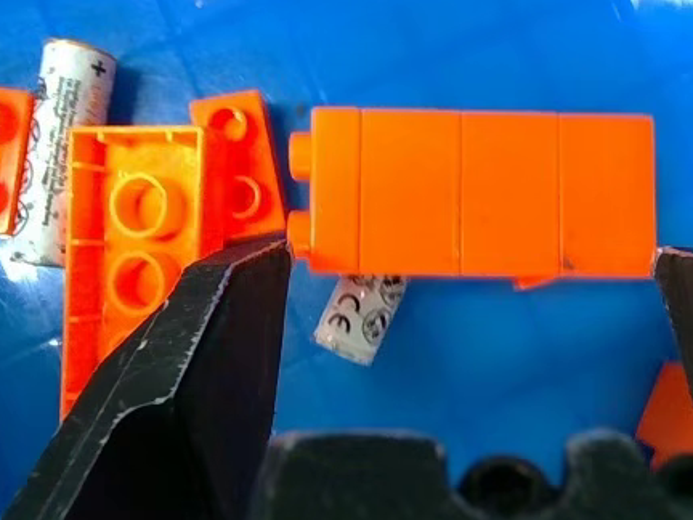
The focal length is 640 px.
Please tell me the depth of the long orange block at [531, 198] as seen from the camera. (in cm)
Approximately 10.8 cm.
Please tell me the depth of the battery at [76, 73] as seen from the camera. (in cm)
Approximately 12.4 cm.
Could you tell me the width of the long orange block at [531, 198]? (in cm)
Probably around 2.8 cm.
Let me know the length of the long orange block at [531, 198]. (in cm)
Around 5.9 cm long.
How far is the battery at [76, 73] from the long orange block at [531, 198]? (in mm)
My estimate is 92 mm.
